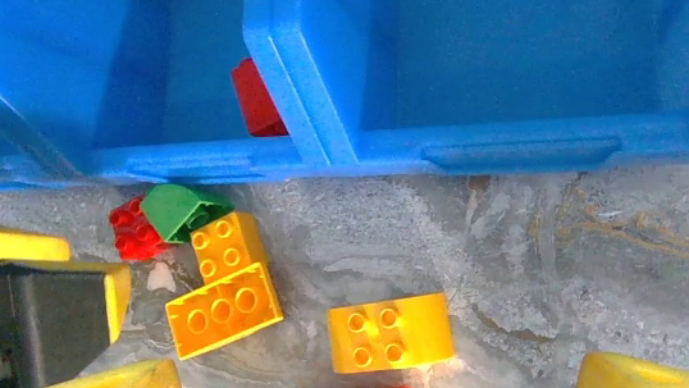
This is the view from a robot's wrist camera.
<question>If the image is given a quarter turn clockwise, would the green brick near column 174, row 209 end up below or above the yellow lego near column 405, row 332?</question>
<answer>above</answer>
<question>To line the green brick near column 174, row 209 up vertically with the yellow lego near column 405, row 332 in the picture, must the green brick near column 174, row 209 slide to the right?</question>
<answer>yes</answer>
